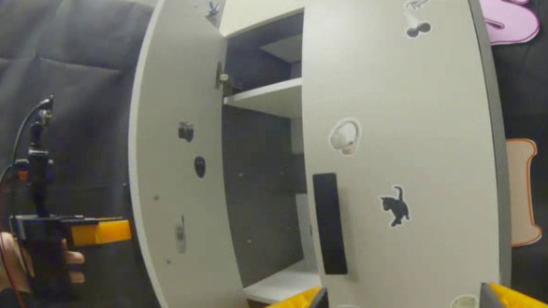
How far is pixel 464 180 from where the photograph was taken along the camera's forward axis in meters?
0.301

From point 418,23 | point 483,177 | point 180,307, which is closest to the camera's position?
point 483,177

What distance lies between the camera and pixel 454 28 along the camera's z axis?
0.320 m

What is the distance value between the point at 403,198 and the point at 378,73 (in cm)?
19.8

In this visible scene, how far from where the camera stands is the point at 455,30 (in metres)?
0.319

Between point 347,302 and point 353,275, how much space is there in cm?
5.5

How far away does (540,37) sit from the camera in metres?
0.468

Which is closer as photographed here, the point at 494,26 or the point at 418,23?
the point at 418,23

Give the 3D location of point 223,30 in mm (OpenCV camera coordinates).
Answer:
(-139, -306, 625)

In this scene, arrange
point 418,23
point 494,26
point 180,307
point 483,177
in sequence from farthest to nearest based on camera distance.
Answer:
point 494,26 > point 180,307 > point 418,23 > point 483,177

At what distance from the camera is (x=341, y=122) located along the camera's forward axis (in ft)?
1.341

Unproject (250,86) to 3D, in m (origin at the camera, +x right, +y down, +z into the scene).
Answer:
(-0.063, -0.172, 0.679)

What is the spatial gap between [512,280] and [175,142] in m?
0.838

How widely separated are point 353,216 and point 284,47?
509mm

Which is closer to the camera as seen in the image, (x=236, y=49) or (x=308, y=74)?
(x=308, y=74)

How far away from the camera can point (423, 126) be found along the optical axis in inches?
13.31

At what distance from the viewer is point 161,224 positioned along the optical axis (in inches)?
17.66

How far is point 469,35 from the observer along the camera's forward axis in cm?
30.7

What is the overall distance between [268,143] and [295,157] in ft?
0.327

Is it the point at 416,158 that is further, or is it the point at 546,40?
the point at 546,40

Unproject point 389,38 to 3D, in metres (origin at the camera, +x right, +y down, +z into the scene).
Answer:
(0.150, -0.191, 0.378)

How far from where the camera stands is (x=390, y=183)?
359 millimetres

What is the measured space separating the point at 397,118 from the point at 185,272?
17.19 inches
